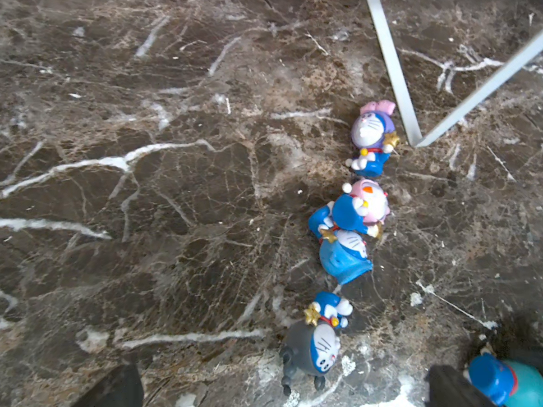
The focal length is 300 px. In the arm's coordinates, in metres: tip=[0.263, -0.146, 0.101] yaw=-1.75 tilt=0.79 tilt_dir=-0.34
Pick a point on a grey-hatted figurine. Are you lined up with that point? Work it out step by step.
Grey-hatted figurine: pixel (314, 345)
Going straight down, the gripper lands at: (259, 346)
Offset right in the picture ≈ 0.027 m
Offset up in the picture ≈ 0.003 m
Picture right, in the arm's axes = (cos(yaw), sin(yaw)) = (cos(-1.75), sin(-1.75)) = (-0.178, -0.984)
Picture up, in the arm's axes = (-sin(yaw), cos(yaw)) = (0.984, -0.178)
Move = offset right * picture right + offset up * picture up = 0.027 * (-0.178, -0.984) + 0.003 * (0.984, -0.178) = (-0.002, -0.027) m
New position = tip + move = (0.263, -0.146) + (-0.002, -0.027) = (0.261, -0.173) m
Distance to move = sqrt((-0.002)^2 + (-0.027)^2) = 0.027 m
Lined up (within 0.02 m)? 0.027 >= 0.02, so no
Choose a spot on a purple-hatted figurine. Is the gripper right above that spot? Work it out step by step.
Purple-hatted figurine: pixel (370, 135)
Going straight down, the gripper lands at: (259, 346)
Offset right in the picture ≈ 0.072 m
Offset up in the picture ≈ 0.127 m
Picture right, in the arm's axes = (cos(yaw), sin(yaw)) = (cos(-1.75), sin(-1.75)) = (-0.178, -0.984)
Picture up, in the arm's axes = (-sin(yaw), cos(yaw)) = (0.984, -0.178)
Move = offset right * picture right + offset up * picture up = 0.072 * (-0.178, -0.984) + 0.127 * (0.984, -0.178) = (0.112, -0.093) m
New position = tip + move = (0.263, -0.146) + (0.112, -0.093) = (0.375, -0.239) m
Distance to move = sqrt(0.112^2 + (-0.093)^2) = 0.146 m
Lined up (within 0.02 m)? 0.146 >= 0.02, so no
